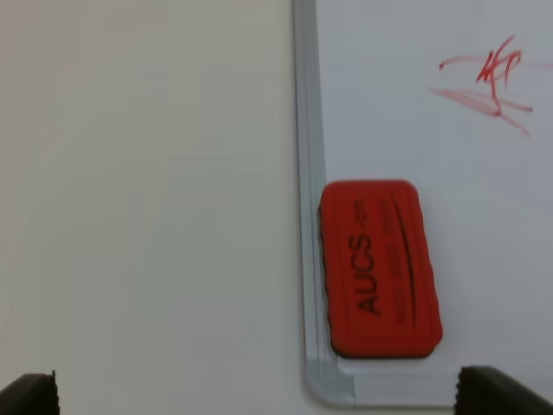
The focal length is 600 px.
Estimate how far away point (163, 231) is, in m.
0.358
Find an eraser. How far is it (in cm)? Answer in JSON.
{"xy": [378, 271], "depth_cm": 32.1}
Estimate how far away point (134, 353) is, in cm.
32.0
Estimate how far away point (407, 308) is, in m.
0.311
